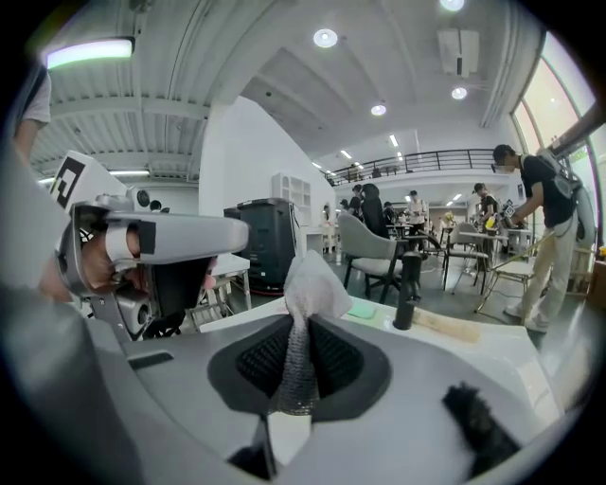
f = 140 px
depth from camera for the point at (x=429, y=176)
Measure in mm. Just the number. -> 3899
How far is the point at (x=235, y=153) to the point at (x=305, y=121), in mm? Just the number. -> 5437
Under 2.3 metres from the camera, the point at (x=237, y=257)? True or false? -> True
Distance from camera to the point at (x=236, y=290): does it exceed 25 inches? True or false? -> True
